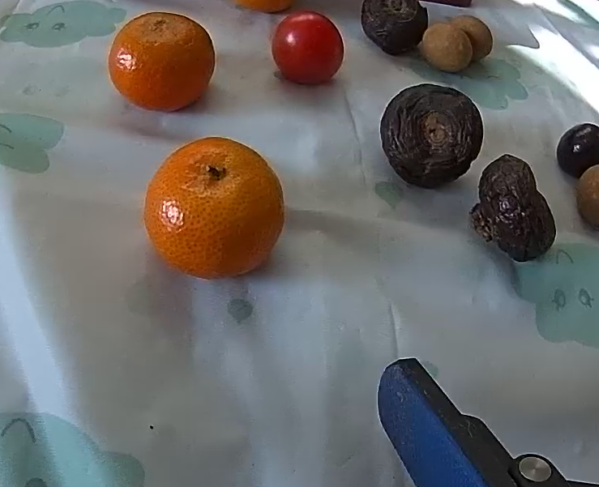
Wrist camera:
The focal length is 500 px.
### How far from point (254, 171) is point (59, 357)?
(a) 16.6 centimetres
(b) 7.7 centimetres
b

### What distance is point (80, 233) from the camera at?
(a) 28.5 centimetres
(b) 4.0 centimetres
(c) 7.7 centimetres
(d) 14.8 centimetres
d

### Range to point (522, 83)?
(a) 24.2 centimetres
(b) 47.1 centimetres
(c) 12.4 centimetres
a

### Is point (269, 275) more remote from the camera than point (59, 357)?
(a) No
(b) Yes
b

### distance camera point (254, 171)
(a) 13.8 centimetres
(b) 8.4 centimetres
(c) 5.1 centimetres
a

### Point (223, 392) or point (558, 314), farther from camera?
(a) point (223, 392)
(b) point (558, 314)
b

